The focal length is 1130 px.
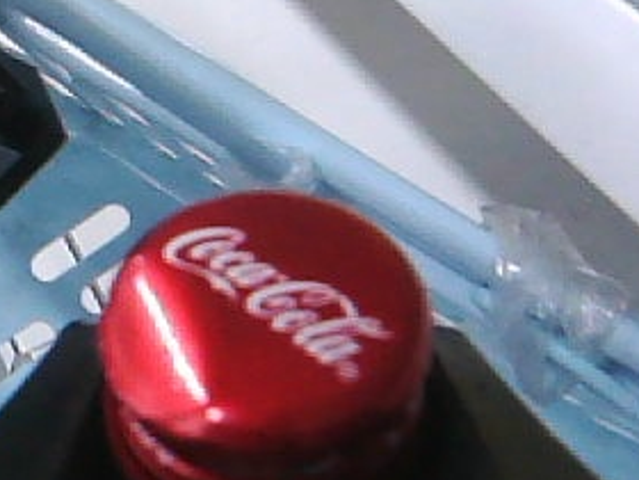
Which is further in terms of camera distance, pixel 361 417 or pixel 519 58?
pixel 519 58

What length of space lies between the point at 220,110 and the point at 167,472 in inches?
4.93

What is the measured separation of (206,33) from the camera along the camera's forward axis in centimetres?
66.8

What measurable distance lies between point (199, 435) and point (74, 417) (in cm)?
1.2

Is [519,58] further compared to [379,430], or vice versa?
[519,58]

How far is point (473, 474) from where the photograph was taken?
0.09 metres

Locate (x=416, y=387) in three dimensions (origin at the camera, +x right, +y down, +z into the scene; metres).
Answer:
(0.008, 0.012, 0.099)

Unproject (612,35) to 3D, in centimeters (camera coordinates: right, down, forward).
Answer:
(4.9, -3.4, 18.7)

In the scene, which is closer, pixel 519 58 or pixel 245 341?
pixel 245 341

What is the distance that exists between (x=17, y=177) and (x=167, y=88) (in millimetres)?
33

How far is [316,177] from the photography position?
207 millimetres

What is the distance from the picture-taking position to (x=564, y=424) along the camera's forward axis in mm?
239

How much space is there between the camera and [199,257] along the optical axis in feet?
0.34

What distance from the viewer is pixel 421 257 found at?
0.21 meters

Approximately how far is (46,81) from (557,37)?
0.10 m

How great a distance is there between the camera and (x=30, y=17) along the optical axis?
176 mm

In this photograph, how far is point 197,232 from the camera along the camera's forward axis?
0.10 m

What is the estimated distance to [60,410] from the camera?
0.10 m

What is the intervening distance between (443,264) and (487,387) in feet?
0.35

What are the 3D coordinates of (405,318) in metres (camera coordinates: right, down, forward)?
(0.007, 0.007, 0.100)
